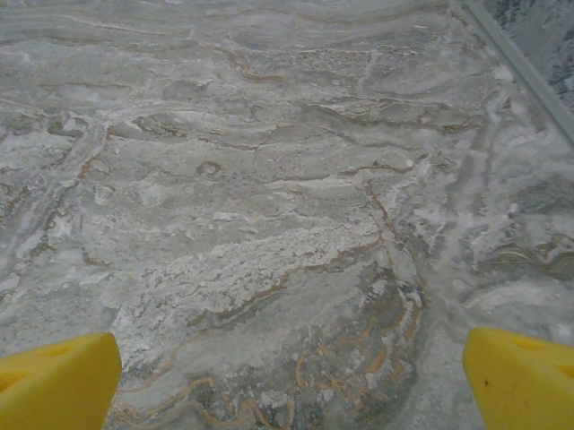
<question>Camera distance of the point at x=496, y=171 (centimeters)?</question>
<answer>It's 21.4 cm away.</answer>
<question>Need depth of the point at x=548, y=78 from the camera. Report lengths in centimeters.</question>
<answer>Its depth is about 26.3 cm.</answer>
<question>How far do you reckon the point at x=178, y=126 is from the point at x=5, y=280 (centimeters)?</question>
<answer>Close to 12.9 cm.</answer>
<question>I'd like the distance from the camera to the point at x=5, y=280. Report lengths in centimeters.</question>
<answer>The camera is 17.5 cm from the point at x=5, y=280.</answer>
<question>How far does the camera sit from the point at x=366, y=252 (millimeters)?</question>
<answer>It's 184 mm away.</answer>
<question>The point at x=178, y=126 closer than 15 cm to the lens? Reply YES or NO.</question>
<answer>NO</answer>
